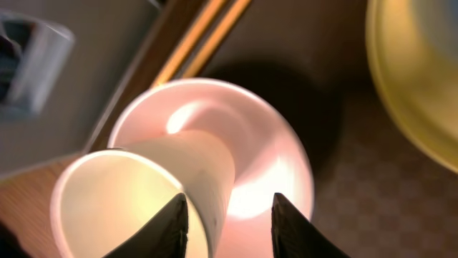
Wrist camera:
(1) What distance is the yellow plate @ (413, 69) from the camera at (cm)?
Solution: around 13.2 cm
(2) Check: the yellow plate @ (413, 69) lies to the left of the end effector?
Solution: no
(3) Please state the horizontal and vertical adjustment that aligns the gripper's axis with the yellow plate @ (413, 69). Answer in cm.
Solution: 10.8 cm to the right, 4.7 cm up
